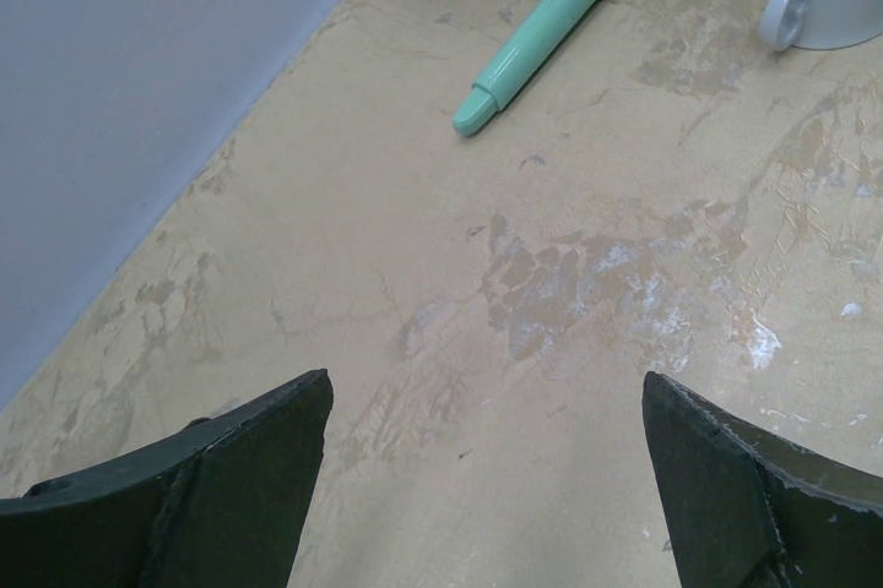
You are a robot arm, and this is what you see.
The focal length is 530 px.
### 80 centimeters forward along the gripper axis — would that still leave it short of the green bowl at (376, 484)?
no green bowl visible

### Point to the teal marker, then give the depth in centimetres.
(527, 55), 41.7 centimeters

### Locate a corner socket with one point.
no corner socket visible

